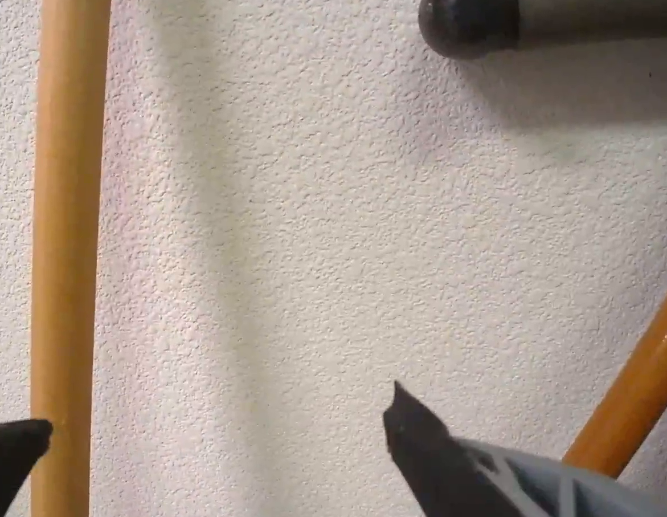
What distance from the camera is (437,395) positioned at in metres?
0.336

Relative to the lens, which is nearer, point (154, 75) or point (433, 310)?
point (154, 75)

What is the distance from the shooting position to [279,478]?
37.2 cm

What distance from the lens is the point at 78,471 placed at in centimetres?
23.6

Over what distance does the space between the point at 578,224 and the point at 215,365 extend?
21.9 cm

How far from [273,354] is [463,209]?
0.449ft

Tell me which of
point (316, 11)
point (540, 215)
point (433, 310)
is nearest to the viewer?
point (316, 11)

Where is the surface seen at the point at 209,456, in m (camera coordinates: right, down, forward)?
(-0.083, 0.138, 0.372)

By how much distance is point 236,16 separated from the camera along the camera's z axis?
27.0 cm

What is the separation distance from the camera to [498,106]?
276 mm

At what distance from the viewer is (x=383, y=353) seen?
1.079 ft

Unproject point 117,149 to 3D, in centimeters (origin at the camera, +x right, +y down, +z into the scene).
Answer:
(-12.0, -6.4, 30.0)

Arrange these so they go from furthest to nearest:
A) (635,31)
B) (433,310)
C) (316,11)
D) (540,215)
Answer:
(433,310), (540,215), (316,11), (635,31)

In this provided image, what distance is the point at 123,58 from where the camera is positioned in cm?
28.1

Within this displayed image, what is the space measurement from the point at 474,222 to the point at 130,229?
192 mm

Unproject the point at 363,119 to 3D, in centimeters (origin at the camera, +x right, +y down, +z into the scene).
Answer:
(1.6, -7.0, 28.3)

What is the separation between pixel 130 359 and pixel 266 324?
100 mm

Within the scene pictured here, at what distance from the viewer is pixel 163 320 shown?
337mm

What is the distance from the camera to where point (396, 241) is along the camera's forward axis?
304 mm

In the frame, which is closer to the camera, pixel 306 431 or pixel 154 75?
pixel 154 75

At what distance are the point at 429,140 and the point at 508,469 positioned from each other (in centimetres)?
21.7

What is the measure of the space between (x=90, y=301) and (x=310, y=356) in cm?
13.9
